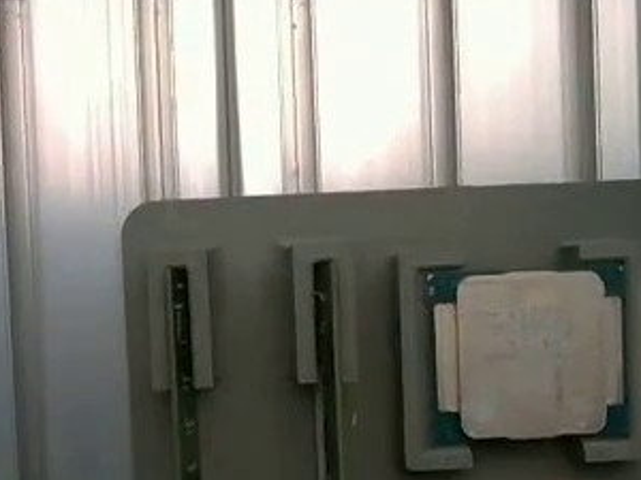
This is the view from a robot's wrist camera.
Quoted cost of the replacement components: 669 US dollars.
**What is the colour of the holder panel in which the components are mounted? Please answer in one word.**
Grey

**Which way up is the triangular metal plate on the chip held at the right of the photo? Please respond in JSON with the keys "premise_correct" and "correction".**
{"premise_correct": false, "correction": "The metal plate on the chip is not triangular; it is roughly square with rounded corners."}

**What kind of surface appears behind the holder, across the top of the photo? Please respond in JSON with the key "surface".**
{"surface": "a shiny, ridged metallic surface with grooves running from top to bottom"}

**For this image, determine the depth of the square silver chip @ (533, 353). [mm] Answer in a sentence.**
Measured from the camera, the square silver chip @ (533, 353) is 222 mm away.

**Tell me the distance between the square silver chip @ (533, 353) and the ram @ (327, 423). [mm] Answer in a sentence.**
A straight line from the square silver chip @ (533, 353) to the ram @ (327, 423) would be 56 mm long.

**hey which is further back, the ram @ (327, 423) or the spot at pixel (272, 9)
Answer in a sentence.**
Of the ram @ (327, 423) and the spot at pixel (272, 9), the more remote from the camera is the spot at pixel (272, 9).

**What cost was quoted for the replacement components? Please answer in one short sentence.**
The quoted cost was 669 US dollars.

